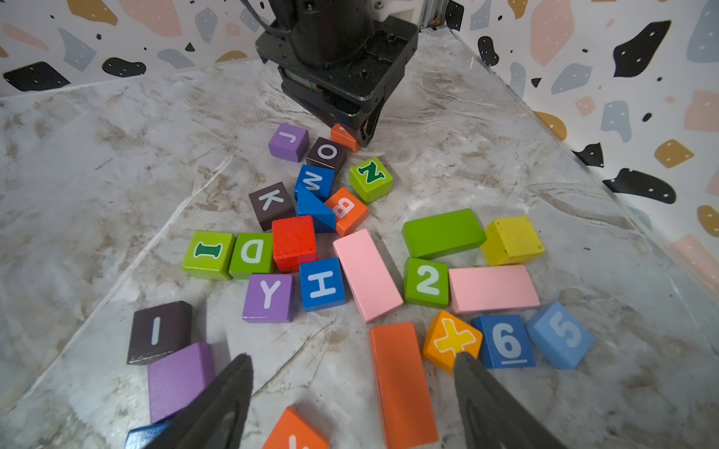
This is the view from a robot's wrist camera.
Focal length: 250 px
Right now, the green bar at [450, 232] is 0.14 m from the gripper tips.
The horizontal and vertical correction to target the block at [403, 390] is 0.03 m to the right and 0.06 m down.
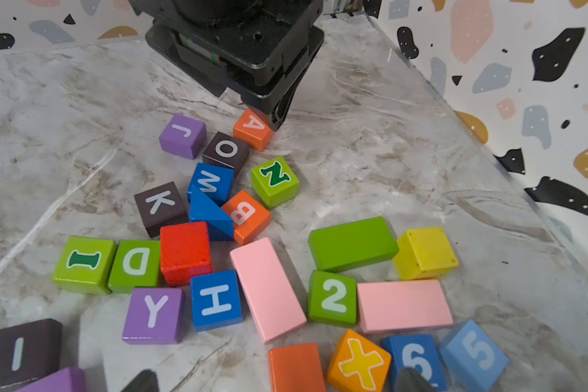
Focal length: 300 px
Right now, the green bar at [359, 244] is 0.14 m from the gripper tips.
